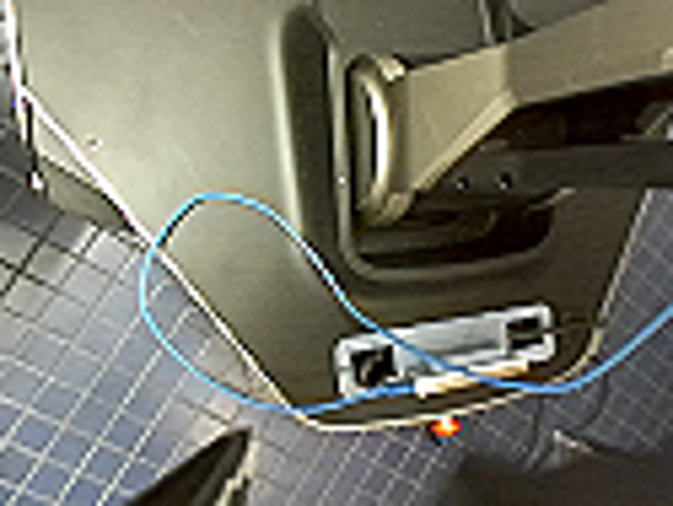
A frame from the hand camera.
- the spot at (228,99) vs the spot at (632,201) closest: The spot at (228,99)
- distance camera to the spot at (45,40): 33.0cm
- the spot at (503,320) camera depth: 45.2cm
